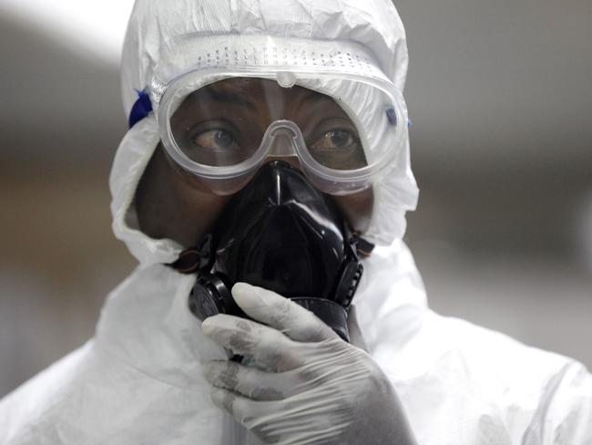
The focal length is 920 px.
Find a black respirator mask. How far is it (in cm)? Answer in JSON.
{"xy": [278, 249], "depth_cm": 57.0}
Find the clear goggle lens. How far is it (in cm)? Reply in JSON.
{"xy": [282, 128], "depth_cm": 58.8}
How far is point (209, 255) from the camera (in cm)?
60.7
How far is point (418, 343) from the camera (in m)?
0.652
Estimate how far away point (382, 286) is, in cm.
68.0
